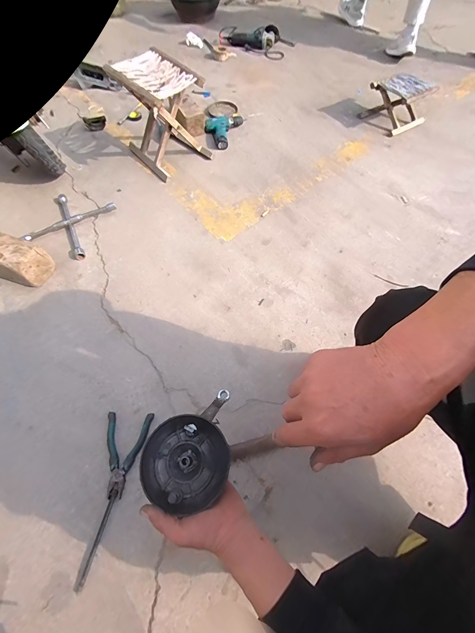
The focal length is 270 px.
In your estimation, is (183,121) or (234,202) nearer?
(234,202)

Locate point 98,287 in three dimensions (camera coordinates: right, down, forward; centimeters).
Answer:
(-45.7, -9.6, 89.8)

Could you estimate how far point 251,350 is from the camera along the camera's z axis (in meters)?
0.796

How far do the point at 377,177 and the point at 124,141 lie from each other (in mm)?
1116

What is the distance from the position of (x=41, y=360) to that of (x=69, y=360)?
80 mm

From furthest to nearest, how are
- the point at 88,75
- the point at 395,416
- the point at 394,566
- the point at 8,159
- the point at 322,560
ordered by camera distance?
the point at 88,75, the point at 8,159, the point at 322,560, the point at 394,566, the point at 395,416

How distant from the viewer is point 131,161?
3.834 feet

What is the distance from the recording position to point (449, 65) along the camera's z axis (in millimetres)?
1521

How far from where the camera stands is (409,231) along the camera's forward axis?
1.020 meters

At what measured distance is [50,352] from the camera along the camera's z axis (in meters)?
0.796

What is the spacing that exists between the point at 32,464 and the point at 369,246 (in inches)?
46.30

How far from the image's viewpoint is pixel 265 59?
1.578m

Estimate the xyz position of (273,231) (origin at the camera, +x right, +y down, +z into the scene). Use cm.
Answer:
(13.1, -31.2, 100.1)

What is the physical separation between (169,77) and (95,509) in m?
1.310

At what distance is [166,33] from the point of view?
1.634 meters

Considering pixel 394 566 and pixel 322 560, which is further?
pixel 322 560

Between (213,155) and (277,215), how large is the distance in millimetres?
434

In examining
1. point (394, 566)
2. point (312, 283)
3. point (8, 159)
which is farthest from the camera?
point (8, 159)

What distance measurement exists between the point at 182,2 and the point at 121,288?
2.023 meters

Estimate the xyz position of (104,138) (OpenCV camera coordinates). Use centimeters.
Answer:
(-60.8, -81.8, 125.6)

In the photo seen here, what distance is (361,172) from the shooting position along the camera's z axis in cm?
114.9

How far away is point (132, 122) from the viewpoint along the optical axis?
1.312m

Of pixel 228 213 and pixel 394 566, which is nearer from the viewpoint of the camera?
pixel 394 566
